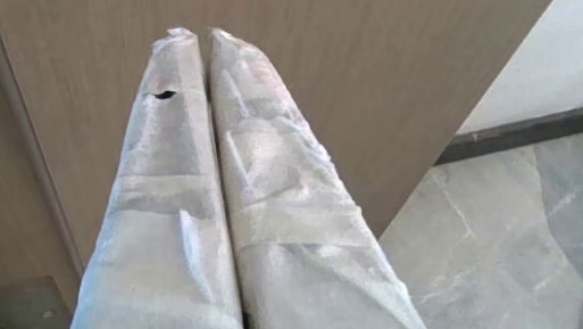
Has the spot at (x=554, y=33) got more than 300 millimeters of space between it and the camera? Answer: Yes
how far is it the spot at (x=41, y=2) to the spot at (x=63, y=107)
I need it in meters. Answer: roughly 0.063 meters
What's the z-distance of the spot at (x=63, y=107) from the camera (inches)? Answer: The camera is 10.1 inches from the spot at (x=63, y=107).
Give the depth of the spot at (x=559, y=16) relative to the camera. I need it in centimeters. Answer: Looks like 65.1 centimeters.
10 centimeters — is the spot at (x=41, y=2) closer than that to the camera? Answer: No
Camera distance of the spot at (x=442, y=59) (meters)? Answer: I'd say 0.307 meters.
